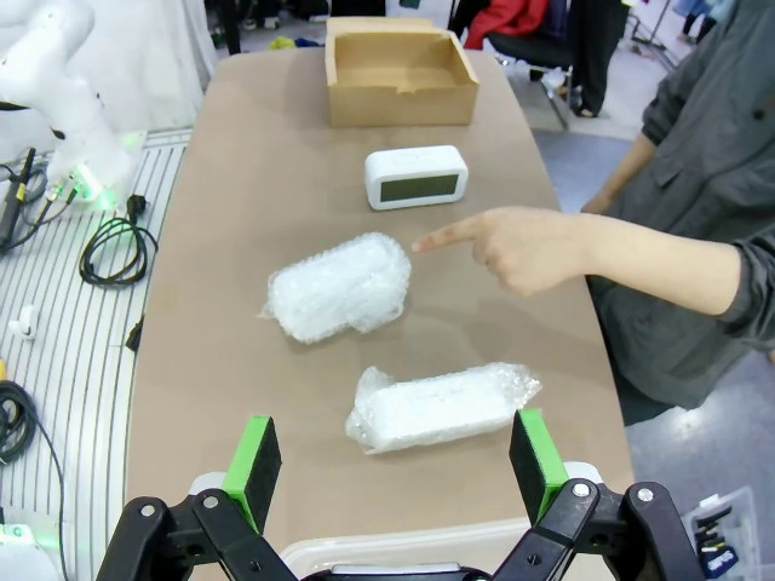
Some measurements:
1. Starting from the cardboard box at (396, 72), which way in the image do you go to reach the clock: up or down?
Down.
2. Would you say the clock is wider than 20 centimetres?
No.
